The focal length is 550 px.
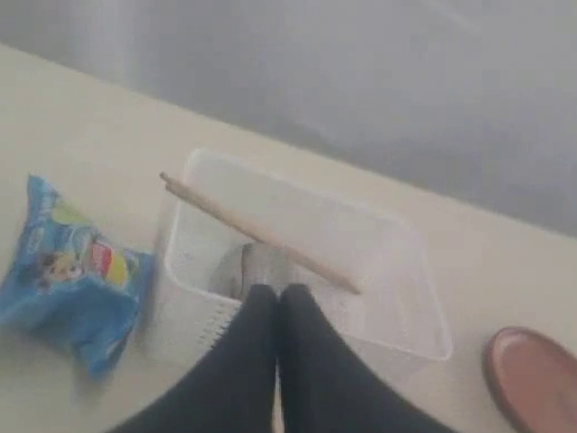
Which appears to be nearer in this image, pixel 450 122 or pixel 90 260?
pixel 90 260

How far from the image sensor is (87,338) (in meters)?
0.368

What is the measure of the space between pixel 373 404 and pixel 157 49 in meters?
0.729

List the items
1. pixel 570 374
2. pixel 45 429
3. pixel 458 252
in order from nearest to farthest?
1. pixel 45 429
2. pixel 570 374
3. pixel 458 252

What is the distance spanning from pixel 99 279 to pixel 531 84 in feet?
2.117

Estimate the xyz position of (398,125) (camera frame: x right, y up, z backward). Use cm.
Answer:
(16.1, 13.4, -80.5)

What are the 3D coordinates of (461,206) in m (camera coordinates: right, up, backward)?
(0.246, 0.014, -0.793)

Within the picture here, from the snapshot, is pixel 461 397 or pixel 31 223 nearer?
pixel 31 223

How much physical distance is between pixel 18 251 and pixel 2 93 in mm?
282

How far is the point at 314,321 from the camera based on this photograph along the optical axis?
9.9 centimetres

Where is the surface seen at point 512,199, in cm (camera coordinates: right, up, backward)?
(36.3, 2.9, -90.2)

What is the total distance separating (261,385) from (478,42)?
0.729 m

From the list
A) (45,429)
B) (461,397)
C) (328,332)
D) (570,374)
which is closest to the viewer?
(328,332)

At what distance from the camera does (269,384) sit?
81 millimetres

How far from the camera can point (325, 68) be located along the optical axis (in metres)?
0.745

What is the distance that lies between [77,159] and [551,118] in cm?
64.0

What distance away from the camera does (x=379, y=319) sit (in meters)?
0.500

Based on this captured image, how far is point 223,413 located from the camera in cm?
6.9

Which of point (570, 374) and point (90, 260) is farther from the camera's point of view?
point (570, 374)

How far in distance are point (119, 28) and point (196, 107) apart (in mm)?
144

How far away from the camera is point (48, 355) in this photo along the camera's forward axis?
15.10 inches

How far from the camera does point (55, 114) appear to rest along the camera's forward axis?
1.844 ft

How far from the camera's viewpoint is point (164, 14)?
0.698 meters
